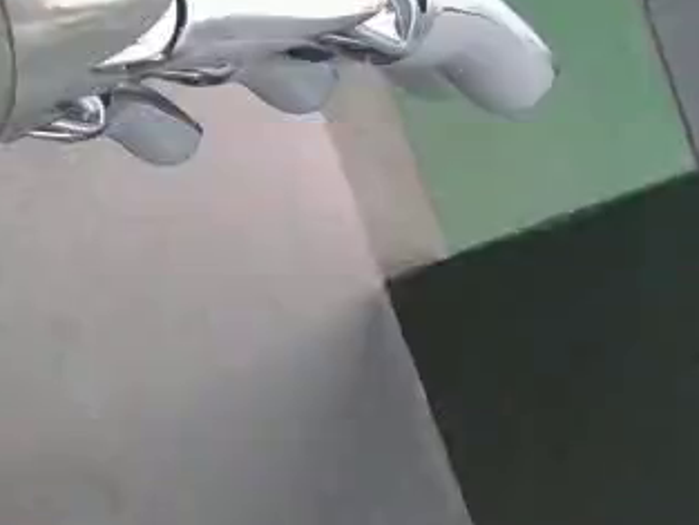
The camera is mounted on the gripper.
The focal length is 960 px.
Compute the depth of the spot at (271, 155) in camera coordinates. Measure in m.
0.267 m
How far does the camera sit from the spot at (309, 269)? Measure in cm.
26.6 cm
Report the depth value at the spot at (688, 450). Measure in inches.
9.5 in
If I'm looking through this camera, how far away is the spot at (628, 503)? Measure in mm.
253 mm
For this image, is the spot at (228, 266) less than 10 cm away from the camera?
No
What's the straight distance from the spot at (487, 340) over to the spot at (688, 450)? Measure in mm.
61 mm
